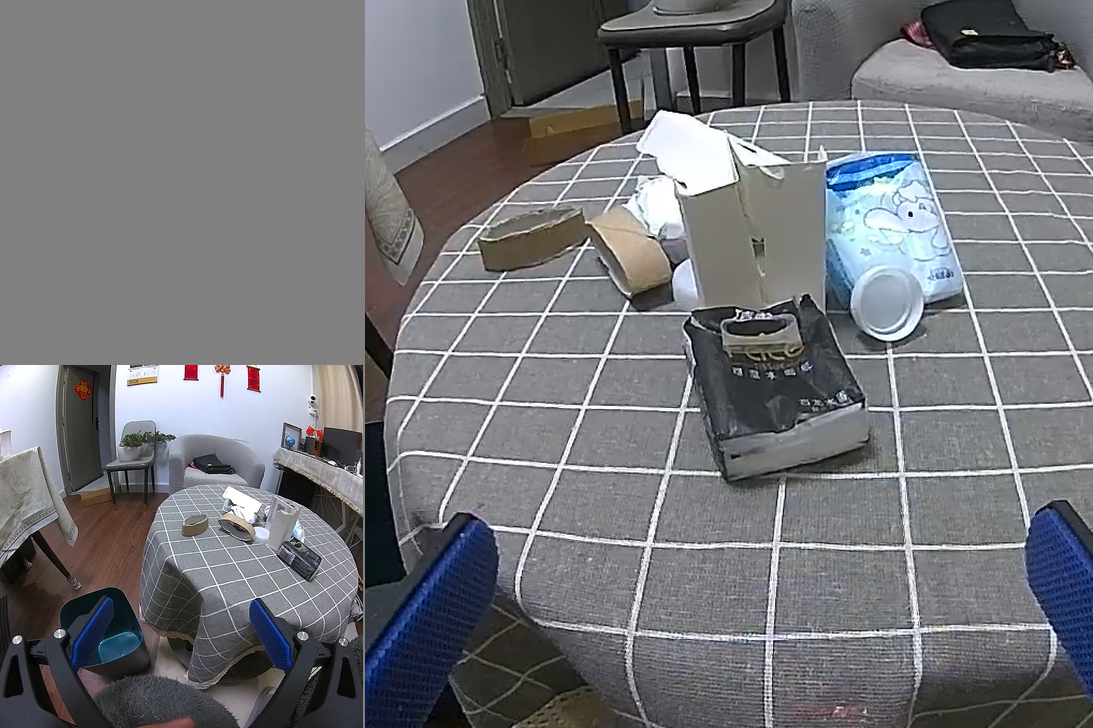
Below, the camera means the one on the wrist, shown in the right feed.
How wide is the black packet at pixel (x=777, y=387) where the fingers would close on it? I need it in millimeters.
53

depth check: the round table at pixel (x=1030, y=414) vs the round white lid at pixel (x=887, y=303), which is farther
round white lid

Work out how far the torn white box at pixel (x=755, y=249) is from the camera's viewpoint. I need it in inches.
10.1

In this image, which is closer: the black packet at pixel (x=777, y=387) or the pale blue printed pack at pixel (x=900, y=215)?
black packet

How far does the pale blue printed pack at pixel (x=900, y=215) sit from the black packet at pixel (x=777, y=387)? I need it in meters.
0.119

